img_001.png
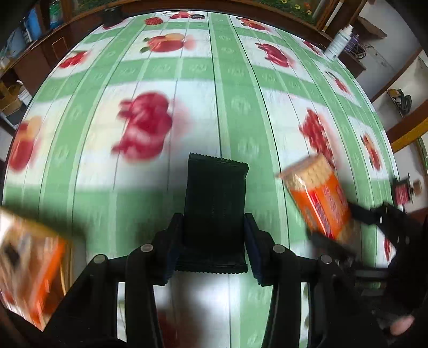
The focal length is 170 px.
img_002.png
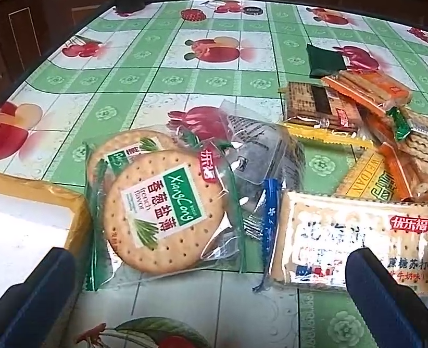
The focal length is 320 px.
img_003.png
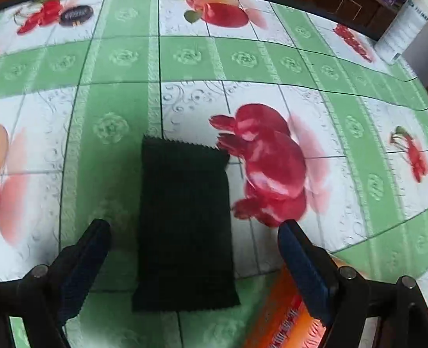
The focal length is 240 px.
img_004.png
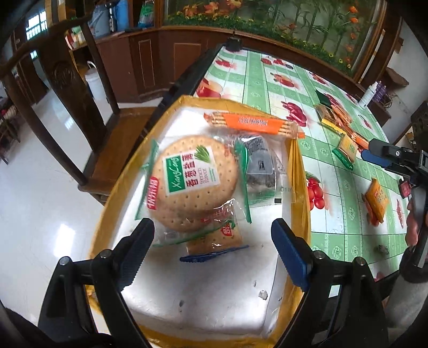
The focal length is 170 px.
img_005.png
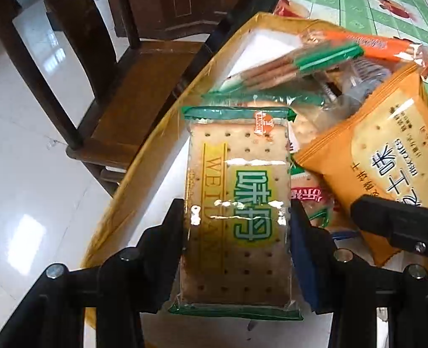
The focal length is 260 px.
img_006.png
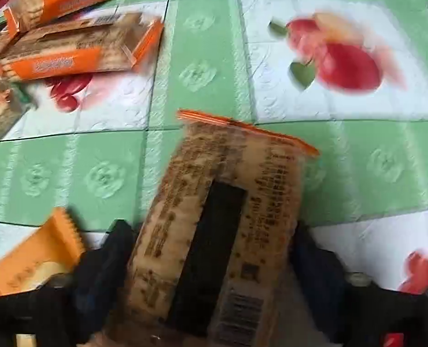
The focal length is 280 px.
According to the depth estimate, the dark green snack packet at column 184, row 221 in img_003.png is 4.8 inches from the camera.
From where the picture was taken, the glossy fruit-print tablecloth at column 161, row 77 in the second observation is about 13.6 inches away.
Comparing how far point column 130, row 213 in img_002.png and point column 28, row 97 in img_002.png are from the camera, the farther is point column 28, row 97 in img_002.png.
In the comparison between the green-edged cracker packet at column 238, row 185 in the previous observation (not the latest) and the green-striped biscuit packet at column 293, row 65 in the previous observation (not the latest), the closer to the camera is the green-edged cracker packet.
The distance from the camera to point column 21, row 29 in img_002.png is 43.4 inches.
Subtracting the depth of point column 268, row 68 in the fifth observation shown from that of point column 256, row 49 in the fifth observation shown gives 3.5 inches.
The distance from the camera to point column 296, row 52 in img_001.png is 10.5 inches.
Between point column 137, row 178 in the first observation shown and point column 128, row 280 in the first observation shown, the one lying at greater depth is point column 137, row 178 in the first observation shown.
